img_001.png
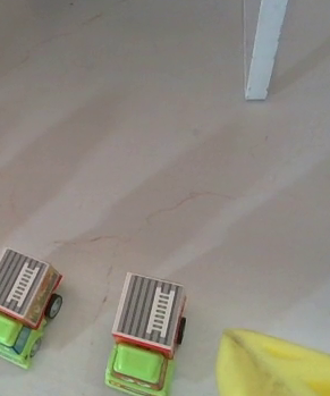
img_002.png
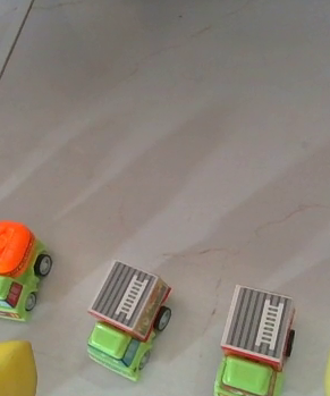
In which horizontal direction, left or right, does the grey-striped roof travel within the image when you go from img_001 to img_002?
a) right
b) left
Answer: a)
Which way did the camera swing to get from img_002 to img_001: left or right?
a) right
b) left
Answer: a)
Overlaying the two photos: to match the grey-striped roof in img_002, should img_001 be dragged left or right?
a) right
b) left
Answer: a)
